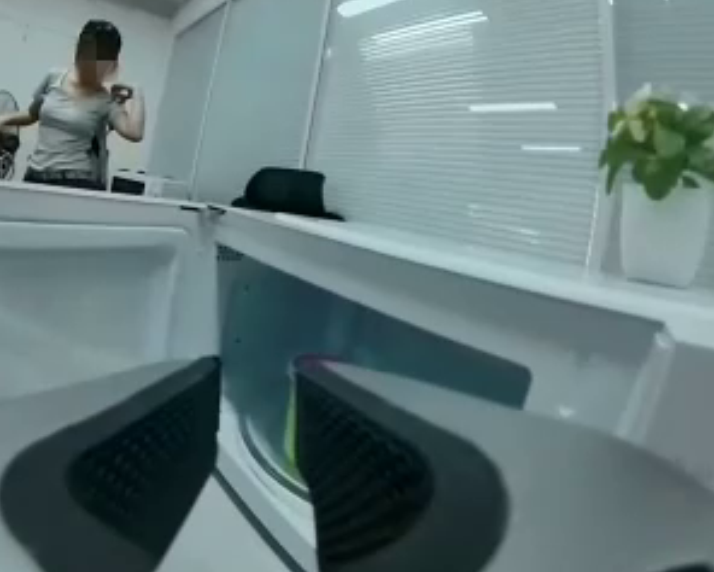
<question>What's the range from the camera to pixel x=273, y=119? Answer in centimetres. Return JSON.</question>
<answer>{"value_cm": 157.5}</answer>
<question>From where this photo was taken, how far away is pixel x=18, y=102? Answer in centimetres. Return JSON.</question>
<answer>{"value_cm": 181.2}</answer>
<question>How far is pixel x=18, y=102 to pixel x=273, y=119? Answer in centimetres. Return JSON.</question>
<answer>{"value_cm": 236.3}</answer>
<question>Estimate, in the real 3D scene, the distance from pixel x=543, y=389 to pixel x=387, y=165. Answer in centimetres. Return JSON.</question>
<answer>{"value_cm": 113.9}</answer>
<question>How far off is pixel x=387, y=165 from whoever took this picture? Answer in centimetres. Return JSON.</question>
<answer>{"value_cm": 120.0}</answer>
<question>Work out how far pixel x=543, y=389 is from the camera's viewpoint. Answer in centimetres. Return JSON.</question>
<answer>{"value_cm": 15.2}</answer>
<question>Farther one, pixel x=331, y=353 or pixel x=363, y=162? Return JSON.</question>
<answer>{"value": "pixel x=363, y=162"}</answer>
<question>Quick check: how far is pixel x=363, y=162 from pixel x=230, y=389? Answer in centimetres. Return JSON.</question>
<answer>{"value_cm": 103.9}</answer>
